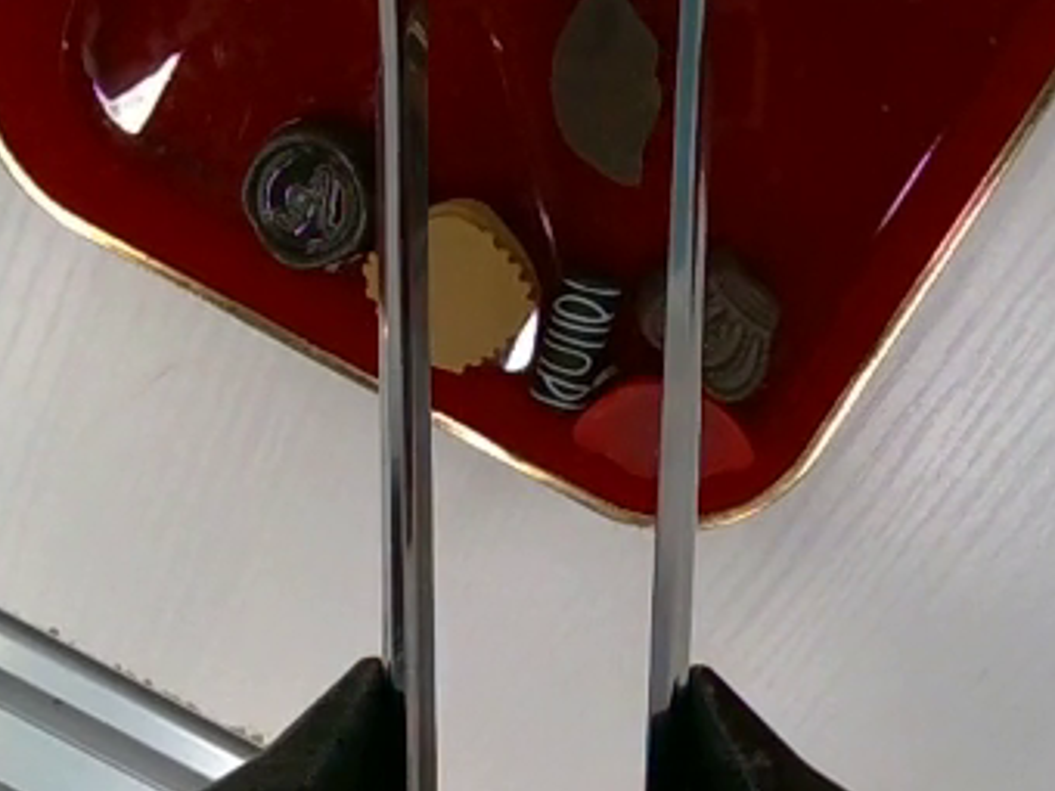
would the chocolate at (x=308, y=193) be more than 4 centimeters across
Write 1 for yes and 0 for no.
0
